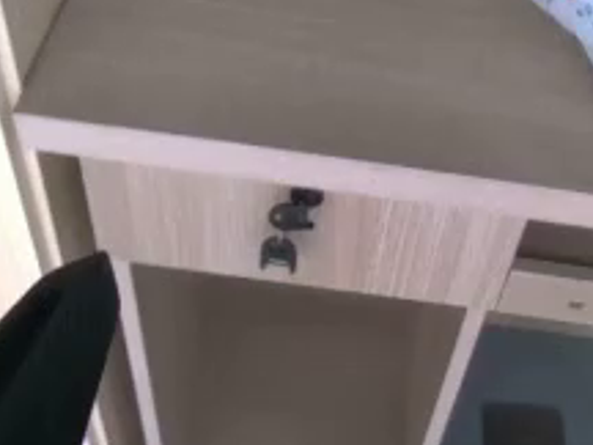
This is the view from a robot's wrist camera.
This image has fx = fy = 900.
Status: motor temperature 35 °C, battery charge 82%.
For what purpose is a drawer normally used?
A drawer is normally used for storing items.
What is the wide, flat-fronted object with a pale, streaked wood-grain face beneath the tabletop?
It is a drawer.
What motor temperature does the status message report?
35 °C
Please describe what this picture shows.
The picture shows a piece of light wood-grain furniture with a grey-brown top, a panel bearing small dark fittings, an open compartment below it, and a black object at the left edge.
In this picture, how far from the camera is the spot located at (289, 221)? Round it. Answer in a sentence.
The range from the camera to the spot located at (289, 221) is 58cm.
